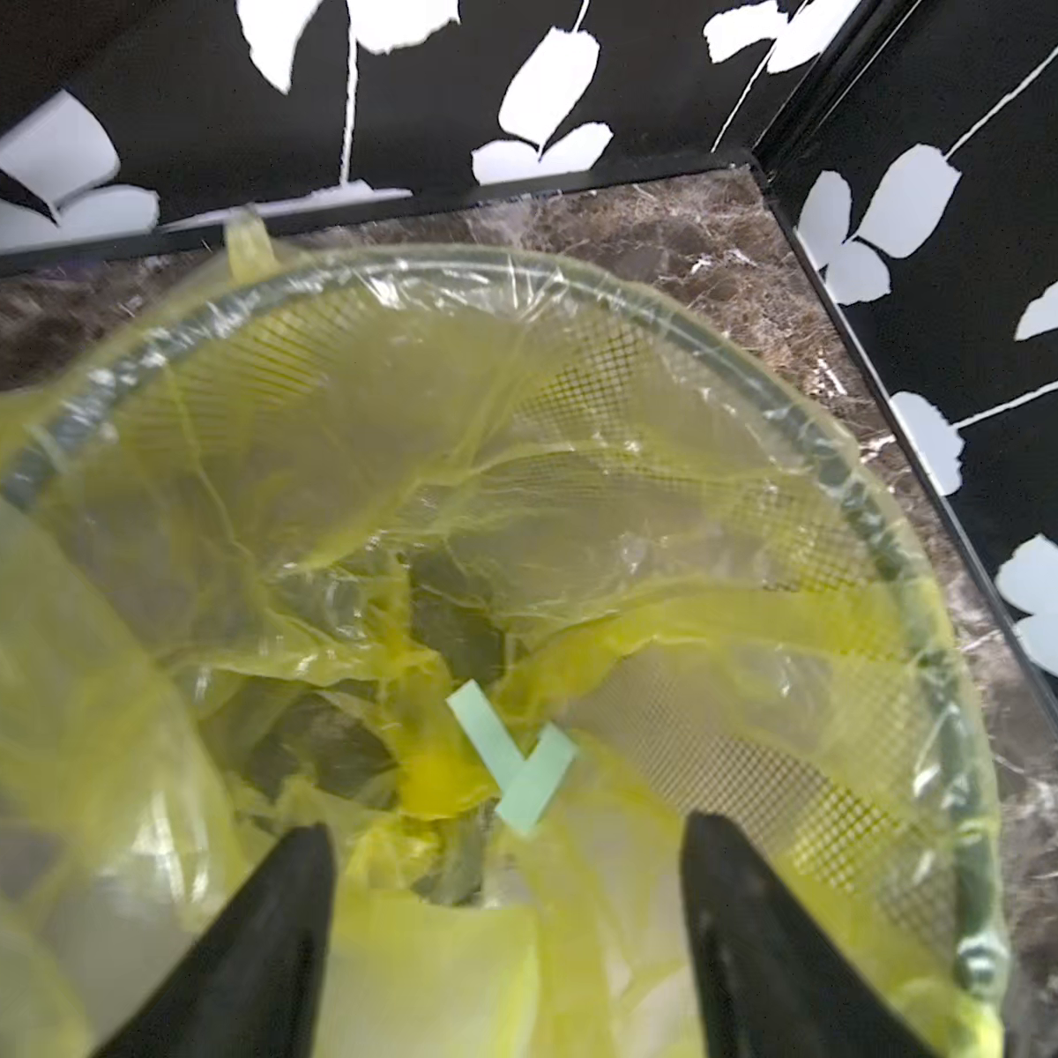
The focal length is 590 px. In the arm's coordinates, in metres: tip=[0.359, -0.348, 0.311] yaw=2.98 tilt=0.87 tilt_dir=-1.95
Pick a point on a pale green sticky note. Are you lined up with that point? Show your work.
Pale green sticky note: at (510, 756)
Going straight down, the gripper lands at: (385, 791)
Gap right in the image ~ 0.066 m
Gap up in the image ~ 0.016 m
Image right, in the arm's axes = (cos(yaw), sin(yaw)) = (cos(2.98), sin(2.98)) = (-0.987, 0.161)
Image up, in the arm's axes = (-sin(yaw), cos(yaw)) = (-0.161, -0.987)
Move = gap right * image right + gap up * image up = 0.066 * (-0.987, 0.161) + 0.016 * (-0.161, -0.987) = (-0.068, -0.005) m
New position = tip + move = (0.359, -0.348) + (-0.068, -0.005) = (0.291, -0.353) m
Length of the move = sqrt((-0.068)**2 + (-0.005)**2) = 0.068 m
Lined up (within 0.02 m)? 0.068 >= 0.02, so no
